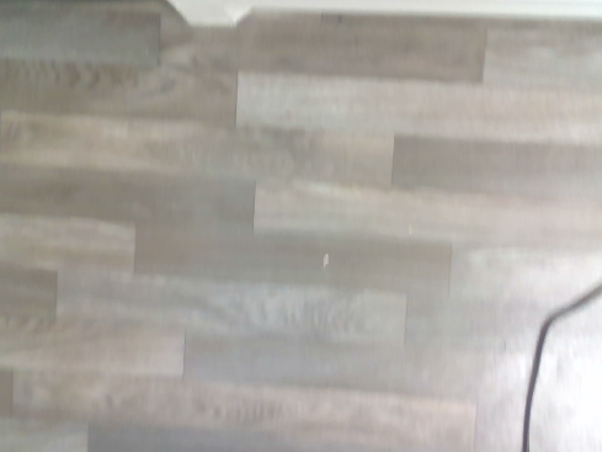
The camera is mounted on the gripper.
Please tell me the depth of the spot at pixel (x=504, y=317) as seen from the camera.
Around 0.920 m.

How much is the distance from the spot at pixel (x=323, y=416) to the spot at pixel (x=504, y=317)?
About 0.260 m.

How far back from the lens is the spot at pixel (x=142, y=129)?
It's roughly 0.941 m from the lens.

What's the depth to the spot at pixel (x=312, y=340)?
I'd say 0.941 m.

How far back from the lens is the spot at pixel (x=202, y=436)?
Roughly 0.962 m from the viewpoint.

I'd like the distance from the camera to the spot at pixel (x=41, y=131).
Close to 0.951 m.

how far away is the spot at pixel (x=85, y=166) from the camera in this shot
About 0.950 m.

